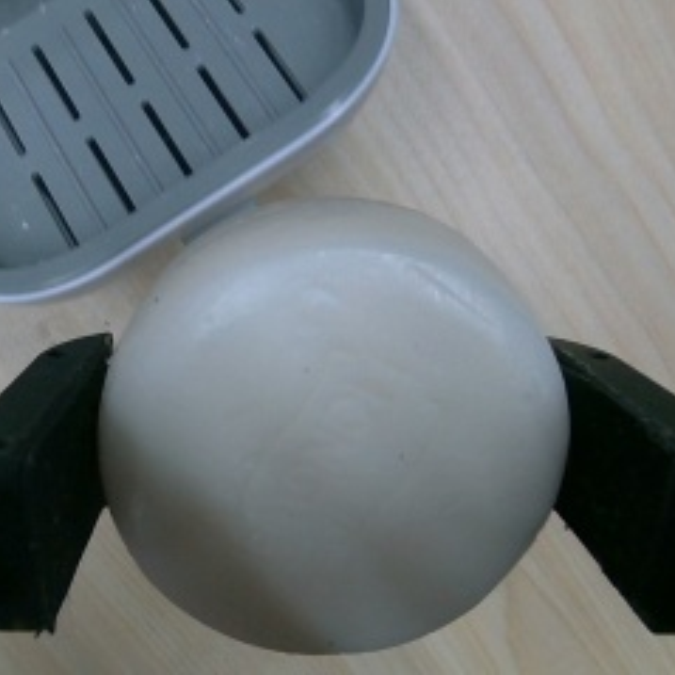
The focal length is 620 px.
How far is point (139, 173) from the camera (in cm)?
16.6
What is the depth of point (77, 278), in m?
0.132
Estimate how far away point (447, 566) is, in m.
0.082
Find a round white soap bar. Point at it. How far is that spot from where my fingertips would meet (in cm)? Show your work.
Where the fingertips would meet: pixel (315, 382), depth: about 11.2 cm
Round white soap bar: pixel (337, 402), depth: about 7.6 cm
Ahead = object depth - fingertip depth = 7.6 - 11.2 = -3.6 cm
Right of the fingertips: about 0.0 cm
Down from the fingertips: about 0.0 cm
Straight-line distance = sqrt(ahead^2 + right^2 + down^2) = sqrt((-3.6)^2 + 0.0^2 + 0.0^2) = 3.6 cm
